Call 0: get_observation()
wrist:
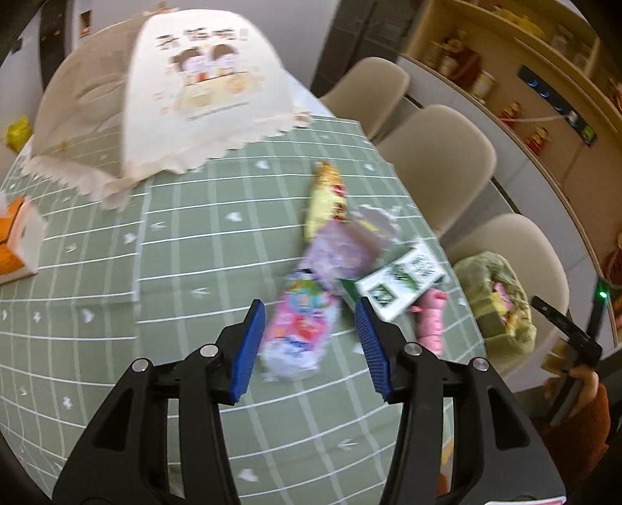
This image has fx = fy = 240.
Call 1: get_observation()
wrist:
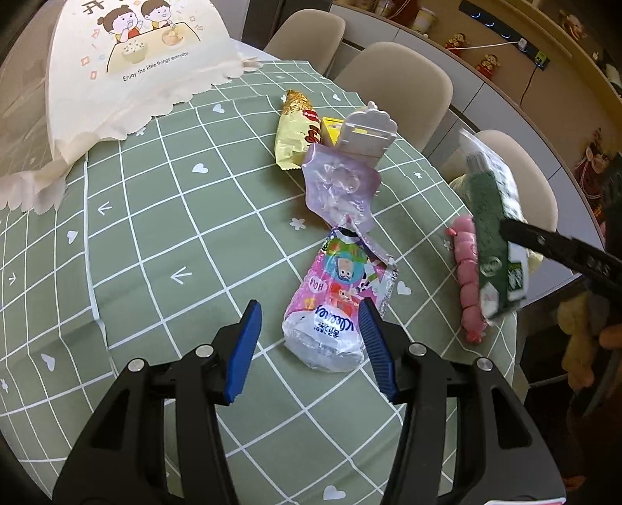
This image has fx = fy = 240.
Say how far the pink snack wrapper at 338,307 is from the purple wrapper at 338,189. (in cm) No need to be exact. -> 10 cm
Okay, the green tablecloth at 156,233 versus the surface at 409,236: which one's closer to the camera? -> the green tablecloth at 156,233
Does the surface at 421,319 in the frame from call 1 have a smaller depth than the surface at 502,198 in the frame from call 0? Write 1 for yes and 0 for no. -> 1
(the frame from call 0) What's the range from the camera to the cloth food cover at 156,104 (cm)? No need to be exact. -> 24 cm
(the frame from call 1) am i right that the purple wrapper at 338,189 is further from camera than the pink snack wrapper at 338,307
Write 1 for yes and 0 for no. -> 1
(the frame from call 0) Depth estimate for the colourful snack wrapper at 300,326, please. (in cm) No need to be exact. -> 21 cm
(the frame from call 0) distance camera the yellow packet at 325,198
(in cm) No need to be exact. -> 30 cm
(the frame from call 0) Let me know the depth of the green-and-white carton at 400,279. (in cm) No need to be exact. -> 26 cm
